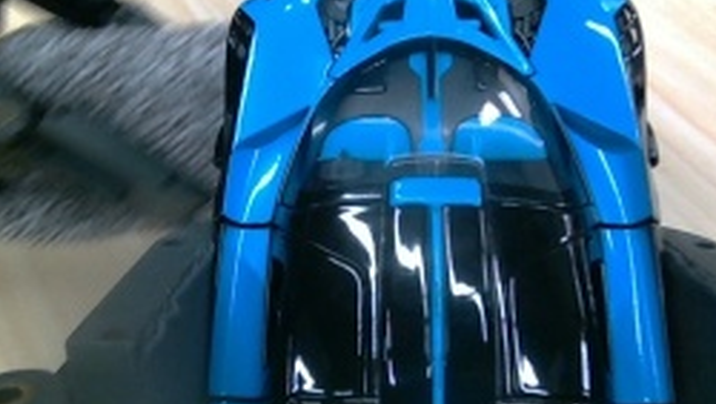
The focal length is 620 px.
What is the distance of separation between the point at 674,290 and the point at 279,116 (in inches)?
2.20

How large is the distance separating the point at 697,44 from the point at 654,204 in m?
0.197

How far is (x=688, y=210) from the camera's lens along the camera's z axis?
209 millimetres

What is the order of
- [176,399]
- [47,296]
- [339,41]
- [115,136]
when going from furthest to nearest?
[47,296] > [115,136] > [339,41] > [176,399]

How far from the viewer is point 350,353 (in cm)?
7.5

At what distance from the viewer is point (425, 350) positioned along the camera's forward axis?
0.074m

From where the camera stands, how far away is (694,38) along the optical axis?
0.789 feet

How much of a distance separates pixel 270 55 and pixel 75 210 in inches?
3.41

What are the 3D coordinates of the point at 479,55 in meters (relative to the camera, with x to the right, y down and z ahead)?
(0.017, -0.020, 0.086)

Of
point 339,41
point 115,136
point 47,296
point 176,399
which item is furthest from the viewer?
point 47,296

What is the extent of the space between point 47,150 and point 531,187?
10.9 cm

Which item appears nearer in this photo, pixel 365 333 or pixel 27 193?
pixel 365 333

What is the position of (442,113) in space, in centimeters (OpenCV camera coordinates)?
(1.1, -1.2, 8.3)

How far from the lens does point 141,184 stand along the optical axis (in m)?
0.143

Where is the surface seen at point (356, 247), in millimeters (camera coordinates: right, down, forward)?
(0, 6, 78)

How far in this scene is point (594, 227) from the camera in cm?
7.6

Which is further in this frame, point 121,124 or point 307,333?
point 121,124

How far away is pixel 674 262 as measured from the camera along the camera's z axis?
0.078 m

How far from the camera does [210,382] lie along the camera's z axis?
0.075 m

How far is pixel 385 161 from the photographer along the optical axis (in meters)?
0.081

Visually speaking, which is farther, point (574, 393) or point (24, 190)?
point (24, 190)

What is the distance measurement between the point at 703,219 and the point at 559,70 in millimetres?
154
